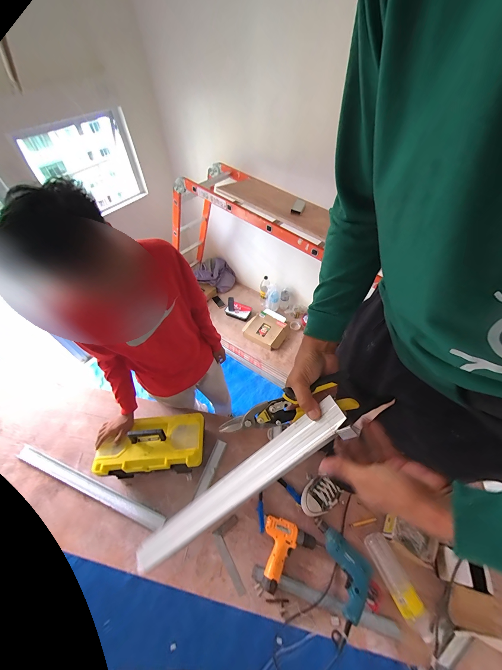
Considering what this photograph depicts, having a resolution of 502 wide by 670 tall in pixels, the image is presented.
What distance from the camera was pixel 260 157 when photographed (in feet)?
4.446

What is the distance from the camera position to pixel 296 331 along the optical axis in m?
2.150

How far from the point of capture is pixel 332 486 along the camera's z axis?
0.979 metres

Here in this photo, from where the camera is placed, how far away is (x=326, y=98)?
1310mm

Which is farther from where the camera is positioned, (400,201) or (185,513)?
(185,513)

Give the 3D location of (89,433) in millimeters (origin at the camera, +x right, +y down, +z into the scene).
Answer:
(-749, 459, 1136)

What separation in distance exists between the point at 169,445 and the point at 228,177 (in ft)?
5.111

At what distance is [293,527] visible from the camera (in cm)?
90.0

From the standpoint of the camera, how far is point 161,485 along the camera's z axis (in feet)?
3.311

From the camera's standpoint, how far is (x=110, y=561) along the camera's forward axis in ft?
2.845

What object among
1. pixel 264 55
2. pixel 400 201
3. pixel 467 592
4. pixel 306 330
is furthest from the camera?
pixel 264 55

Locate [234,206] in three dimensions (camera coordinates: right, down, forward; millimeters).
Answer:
(-90, -698, 1329)

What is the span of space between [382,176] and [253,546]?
1148 mm

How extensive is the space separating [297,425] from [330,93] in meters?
1.724

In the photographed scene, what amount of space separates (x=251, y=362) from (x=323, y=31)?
203.3 centimetres

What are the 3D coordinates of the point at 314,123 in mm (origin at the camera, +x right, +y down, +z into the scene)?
(345, -1156, 1336)

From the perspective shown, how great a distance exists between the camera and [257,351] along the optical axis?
6.767ft

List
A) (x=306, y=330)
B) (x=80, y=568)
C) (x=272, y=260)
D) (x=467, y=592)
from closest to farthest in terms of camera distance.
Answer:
(x=306, y=330), (x=467, y=592), (x=80, y=568), (x=272, y=260)

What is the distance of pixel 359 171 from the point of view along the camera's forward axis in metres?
0.313

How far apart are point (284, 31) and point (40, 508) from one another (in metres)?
2.282

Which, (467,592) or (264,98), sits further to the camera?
(264,98)

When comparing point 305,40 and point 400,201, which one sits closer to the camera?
point 400,201

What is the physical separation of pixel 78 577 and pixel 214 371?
1284mm
